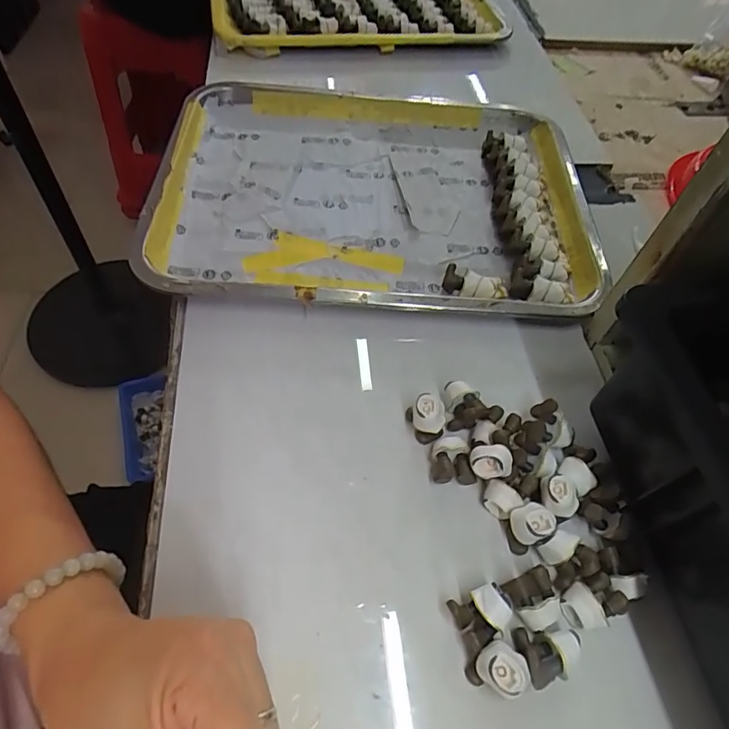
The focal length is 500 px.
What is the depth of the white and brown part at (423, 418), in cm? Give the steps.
Opposite edges: (425, 392), (425, 444)
Physical span ≈ 3.1 cm
Span in pixels = 444 − 392 = 52 px
Depth = focal length × physical span / span in pixels = 500 × 3.1 / 52 = 29.8 cm
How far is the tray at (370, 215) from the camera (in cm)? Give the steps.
Opposite edges: (137, 224), (606, 258)
Physical span ≈ 39.2 cm
Span in pixels = √((606 − 137)² + (258 − 224)²) = 470 px
Depth = focal length × physical span / span in pixels = 500 × 39.2 / 470 = 41.7 cm
